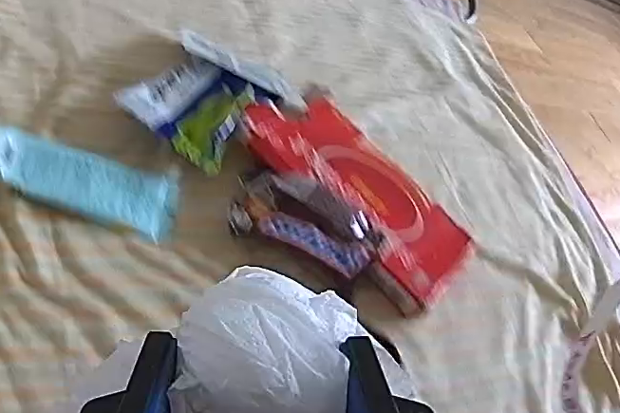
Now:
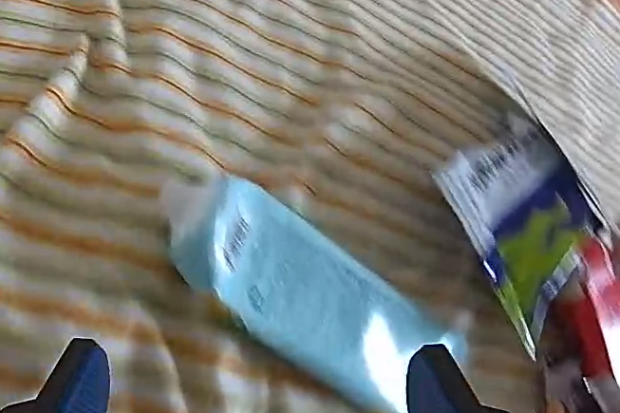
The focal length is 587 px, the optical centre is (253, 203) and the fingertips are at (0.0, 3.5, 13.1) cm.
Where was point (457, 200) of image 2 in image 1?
[134, 107]
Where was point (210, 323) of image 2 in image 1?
[9, 197]
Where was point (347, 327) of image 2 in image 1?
[81, 182]
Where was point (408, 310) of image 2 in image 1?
[122, 170]
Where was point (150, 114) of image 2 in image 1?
out of view
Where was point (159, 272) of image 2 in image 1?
out of view
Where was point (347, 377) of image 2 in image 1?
[87, 206]
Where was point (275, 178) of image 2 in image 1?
[32, 128]
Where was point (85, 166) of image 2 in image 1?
out of view
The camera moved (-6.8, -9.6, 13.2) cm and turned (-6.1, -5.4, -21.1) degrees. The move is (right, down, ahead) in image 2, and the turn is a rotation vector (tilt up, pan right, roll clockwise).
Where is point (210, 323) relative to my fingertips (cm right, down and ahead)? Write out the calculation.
Same point in image 1: (9, 197)
Lens distortion: significant, but it mostly cancels in the depth
Corrected for the turn = (9, 197) rotated by (6.1, 5.4, 21.1) degrees = (97, 61)
Shift in y = 61 - 323 = -262 px
Pixels from centre = 61 - 203 = -142 px
Depth = (focal length * move down - pixels from centre * move ahead) / shift = (587 * (-9.6) - (-142) * 13.2) / (-262) = (-5635.2 - (-1874.4)) / (-262) = -3760.8 / (-262) = 14.4 cm
Right of the camera = (x - centre x) * depth / focal length = (210 - 253) * 14.4 / 587 = -1.1 cm
Down from the camera = (y - centre y) * depth / focal length = (323 - 203) * 14.4 / 587 = 2.9 cm
From the fingertips = (right, down, depth) - fingertips = (-1.1, 2.9, 14.4) - (0.0, 3.5, 13.1) = (-1.1, -0.6, 1.3) cm
Would closing now pinch that exact spot? maybe
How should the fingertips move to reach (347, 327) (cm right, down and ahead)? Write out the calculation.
Same point in image 1: (81, 182)
Lens distortion: small
Corrected for the turn = (81, 182) rotated by (6.1, 5.4, 21.1) degrees = (167, 71)
Shift in y = 71 - 327 = -256 px
Pixels from centre = 71 - 203 = -132 px
Depth = (focal length * move down - pixels from centre * move ahead) / shift = (587 * (-9.6) - (-132) * 13.2) / (-256) = (-5635.2 - (-1742.4)) / (-256) = -3892.8 / (-256) = 15.2 cm
Right of the camera = (x - centre x) * depth / focal length = (347 - 253) * 15.2 / 587 = 2.4 cm
Down from the camera = (y - centre y) * depth / focal length = (327 - 203) * 15.2 / 587 = 3.2 cm
From the fingertips = (right, down, depth) - fingertips = (2.4, 3.2, 15.2) - (0.0, 3.5, 13.1) = (2.4, -0.3, 2.1) cm
Would closing now pinch that exact spot? no
